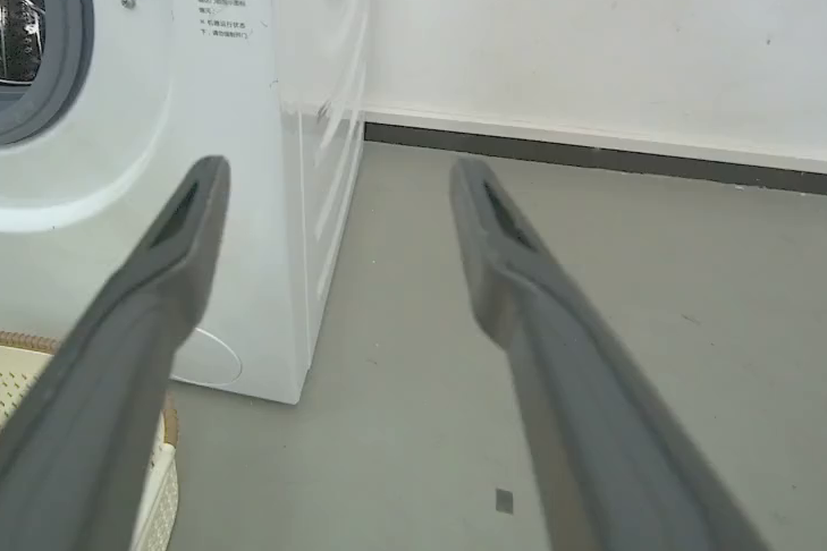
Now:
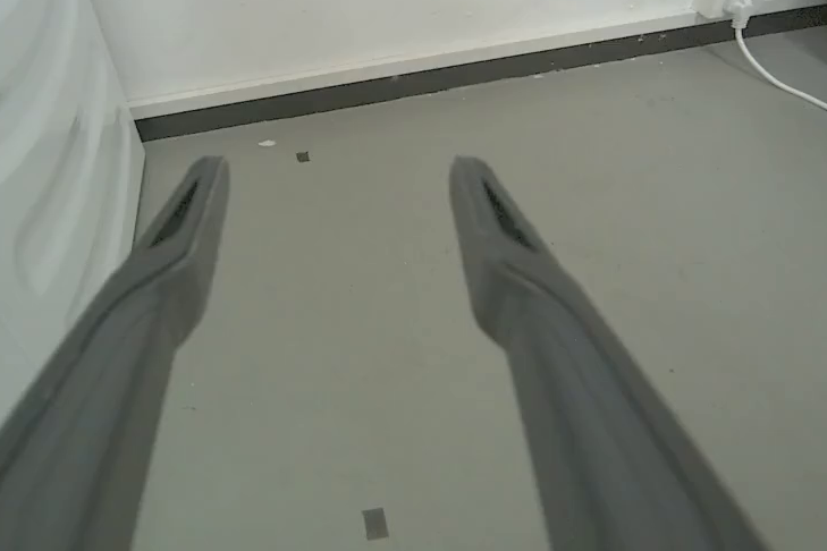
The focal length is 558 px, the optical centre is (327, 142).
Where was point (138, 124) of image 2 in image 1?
[366, 125]
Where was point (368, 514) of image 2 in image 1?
[499, 491]
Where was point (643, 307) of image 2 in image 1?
[782, 425]
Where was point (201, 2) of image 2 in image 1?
[452, 44]
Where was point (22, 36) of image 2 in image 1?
[345, 52]
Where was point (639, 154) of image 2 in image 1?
[821, 291]
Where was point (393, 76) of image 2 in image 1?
[596, 147]
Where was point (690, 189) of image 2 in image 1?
out of view
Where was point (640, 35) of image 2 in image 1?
out of view
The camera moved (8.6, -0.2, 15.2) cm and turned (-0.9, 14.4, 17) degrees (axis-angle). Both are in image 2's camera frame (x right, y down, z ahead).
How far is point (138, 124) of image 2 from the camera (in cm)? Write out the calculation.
In image 1: (366, 125)
Lens distortion: small
Corrected for the turn = (366, 125) rotated by (0.9, -14.4, -17) degrees = (218, 126)
Shift in x = 218 - 138 = 80 px
Pixels from centre = 218 - 327 = -109 px
Depth = (focal length × move right - pixels from centre × move ahead) / shift = (558 × 8.6 - (-109) × 15.2) / 80 = (4798.8 - (-1656.8)) / 80 = 6455.6 / 80 = 80.7 cm
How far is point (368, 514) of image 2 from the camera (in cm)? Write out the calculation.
In image 1: (499, 491)
Lens distortion: small
Corrected for the turn = (499, 491) rotated by (0.9, -14.4, -17) degrees = (440, 417)
Shift in y = 417 - 514 = -97 px
Pixels from centre = 417 - 142 = 275 px
Depth = (focal length × move down - pixels from centre × move ahead) / shift = (558 × (-0.2) - 275 × 15.2) / (-97) = (-111.6 - 4180) / (-97) = -4291.6 / (-97) = 44.2 cm
